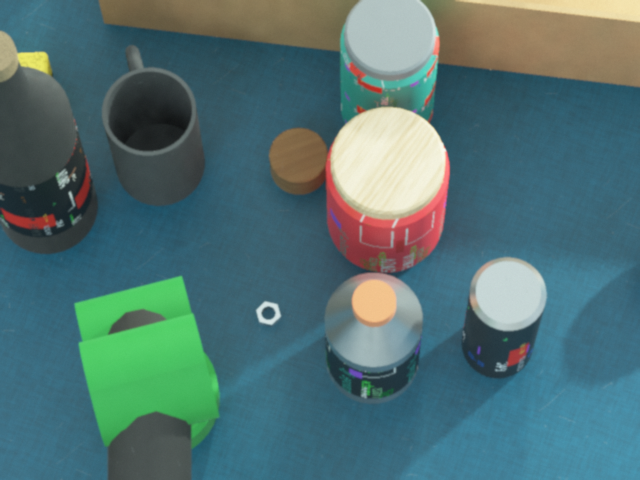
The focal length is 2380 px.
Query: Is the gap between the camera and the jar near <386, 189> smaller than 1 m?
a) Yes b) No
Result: b) No
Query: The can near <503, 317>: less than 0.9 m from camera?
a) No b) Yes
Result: a) No
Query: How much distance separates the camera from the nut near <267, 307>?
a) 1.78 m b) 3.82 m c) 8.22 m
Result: a) 1.78 m
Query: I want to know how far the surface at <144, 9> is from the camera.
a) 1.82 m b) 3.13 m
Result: a) 1.82 m
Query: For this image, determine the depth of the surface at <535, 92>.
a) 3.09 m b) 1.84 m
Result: b) 1.84 m
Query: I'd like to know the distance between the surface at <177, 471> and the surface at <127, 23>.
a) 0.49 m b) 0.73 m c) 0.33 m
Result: a) 0.49 m
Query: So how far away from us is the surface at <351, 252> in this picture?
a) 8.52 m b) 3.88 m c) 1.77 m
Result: c) 1.77 m
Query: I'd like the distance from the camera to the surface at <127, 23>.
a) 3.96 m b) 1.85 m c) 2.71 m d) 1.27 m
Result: b) 1.85 m
